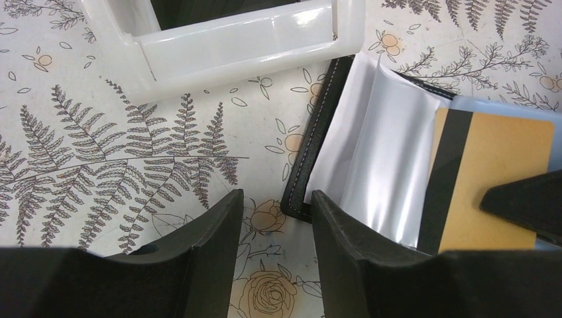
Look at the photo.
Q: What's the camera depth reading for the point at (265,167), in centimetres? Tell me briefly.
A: 15.7 cm.
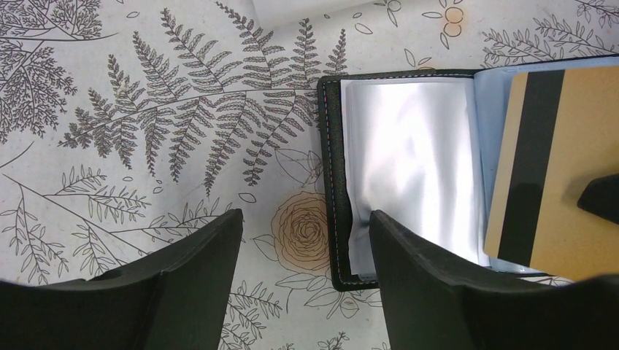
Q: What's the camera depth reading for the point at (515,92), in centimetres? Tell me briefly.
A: 13.6 cm.
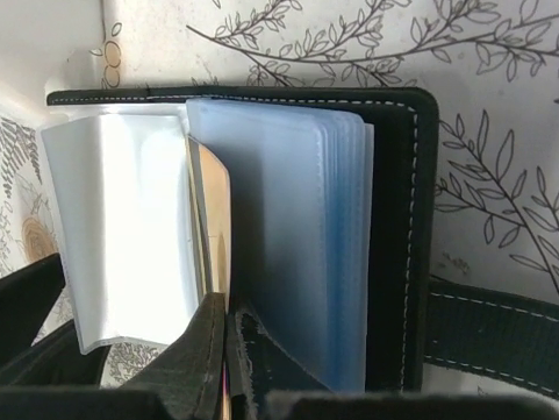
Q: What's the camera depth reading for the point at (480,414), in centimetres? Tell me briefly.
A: 3.3 cm.
